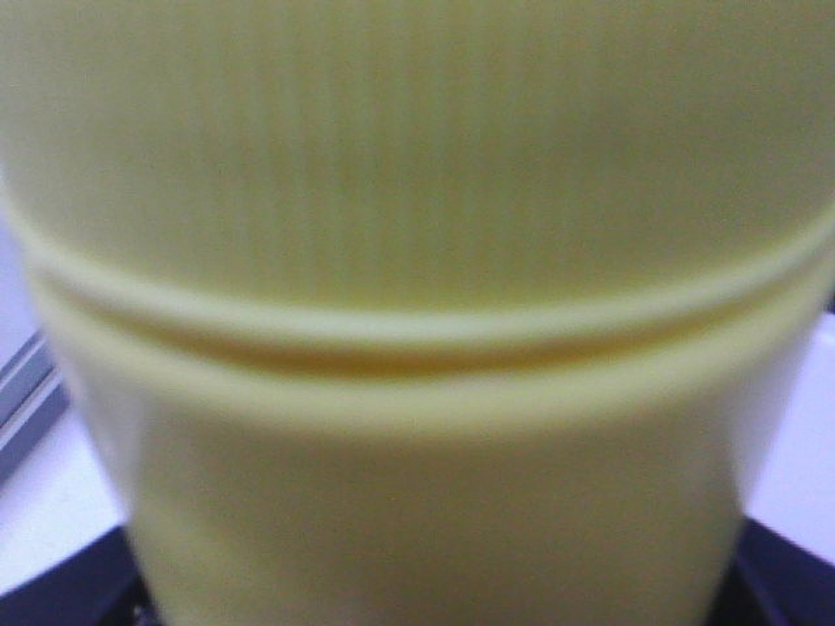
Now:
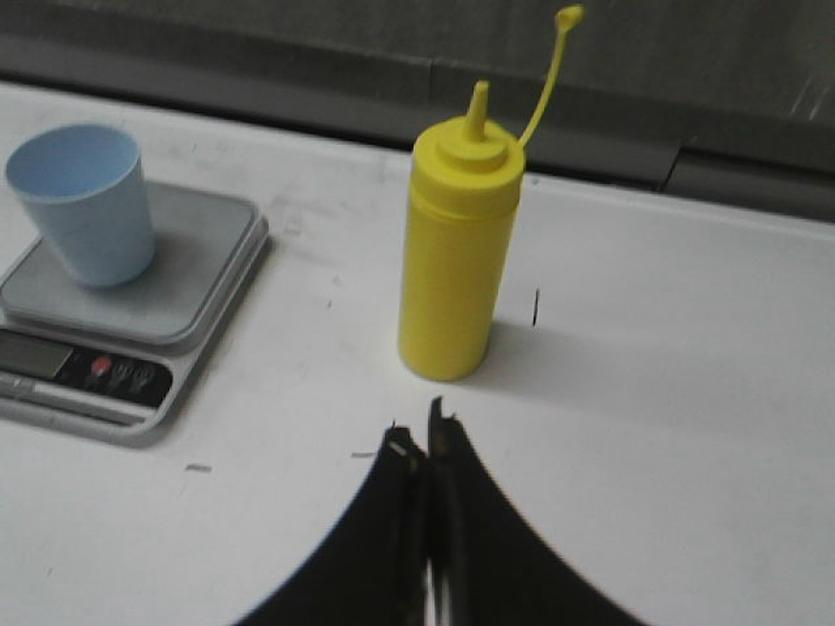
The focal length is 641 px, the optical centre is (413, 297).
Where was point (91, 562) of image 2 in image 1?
out of view
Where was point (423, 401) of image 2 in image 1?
out of view
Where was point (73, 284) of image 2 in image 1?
out of view
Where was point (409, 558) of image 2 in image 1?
on the gripper
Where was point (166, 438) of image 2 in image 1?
out of view
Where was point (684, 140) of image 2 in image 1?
out of view
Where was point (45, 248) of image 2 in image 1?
out of view
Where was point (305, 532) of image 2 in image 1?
out of view
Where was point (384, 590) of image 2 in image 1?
on the gripper
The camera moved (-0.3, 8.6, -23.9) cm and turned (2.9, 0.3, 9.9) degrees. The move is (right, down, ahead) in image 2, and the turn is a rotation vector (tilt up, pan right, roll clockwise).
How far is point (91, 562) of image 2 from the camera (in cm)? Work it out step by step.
In image 1: out of view, so can't triangulate
Depth by eye: about 35.0 cm
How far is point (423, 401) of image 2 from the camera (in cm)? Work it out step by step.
In image 1: out of view, so can't triangulate
Depth by eye: about 43.4 cm
